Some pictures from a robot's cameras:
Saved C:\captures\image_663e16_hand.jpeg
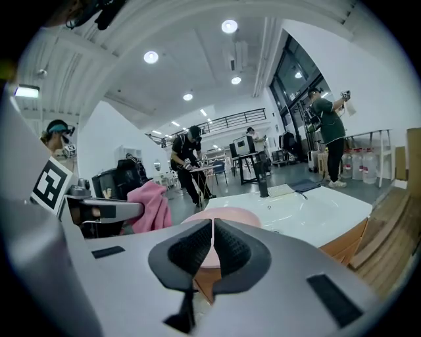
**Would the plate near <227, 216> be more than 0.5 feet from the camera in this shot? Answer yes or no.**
Yes

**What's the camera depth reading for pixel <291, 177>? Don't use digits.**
Seven feet

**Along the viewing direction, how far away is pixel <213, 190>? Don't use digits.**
Nine feet

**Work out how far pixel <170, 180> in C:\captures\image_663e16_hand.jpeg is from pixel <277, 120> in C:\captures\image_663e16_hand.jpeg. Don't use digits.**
Nineteen feet

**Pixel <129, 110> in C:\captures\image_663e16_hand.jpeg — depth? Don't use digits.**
Thirteen feet

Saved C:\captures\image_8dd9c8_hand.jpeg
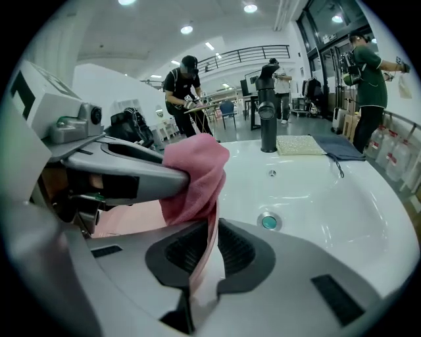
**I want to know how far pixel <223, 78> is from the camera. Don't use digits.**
Twelve feet

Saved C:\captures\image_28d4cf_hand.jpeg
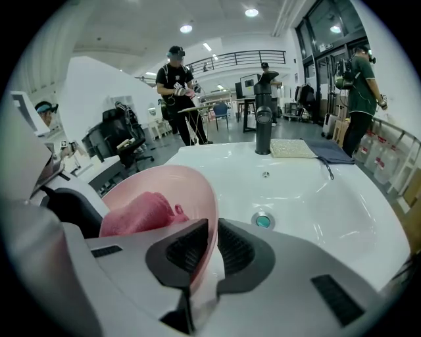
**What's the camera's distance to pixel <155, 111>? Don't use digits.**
Eleven feet

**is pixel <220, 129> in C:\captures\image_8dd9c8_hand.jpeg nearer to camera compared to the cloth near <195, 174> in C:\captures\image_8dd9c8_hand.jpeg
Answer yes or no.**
No

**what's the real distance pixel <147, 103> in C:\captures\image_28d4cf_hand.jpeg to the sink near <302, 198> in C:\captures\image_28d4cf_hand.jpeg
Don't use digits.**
Fifteen feet

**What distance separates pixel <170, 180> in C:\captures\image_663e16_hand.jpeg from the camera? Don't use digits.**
Fourteen feet

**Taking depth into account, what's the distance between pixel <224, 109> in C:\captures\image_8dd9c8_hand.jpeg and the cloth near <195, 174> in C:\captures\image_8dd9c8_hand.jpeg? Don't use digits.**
Ten feet

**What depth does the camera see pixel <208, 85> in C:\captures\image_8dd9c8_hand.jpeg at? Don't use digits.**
Thirteen feet

